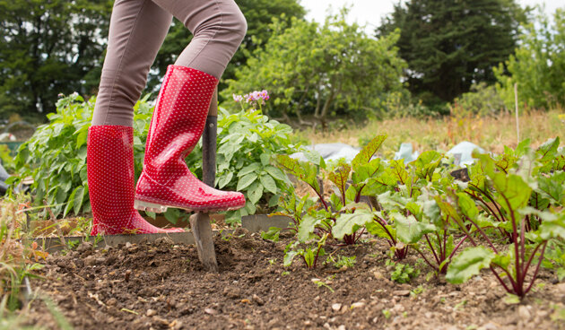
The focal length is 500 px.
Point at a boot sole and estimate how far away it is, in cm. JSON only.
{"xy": [165, 206], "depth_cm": 131.2}
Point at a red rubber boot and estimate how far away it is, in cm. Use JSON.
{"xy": [178, 144], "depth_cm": 127.6}
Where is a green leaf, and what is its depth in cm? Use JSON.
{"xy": [468, 264], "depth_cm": 93.6}
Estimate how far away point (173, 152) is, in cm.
127.2
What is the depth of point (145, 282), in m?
1.249
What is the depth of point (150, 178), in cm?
127.9
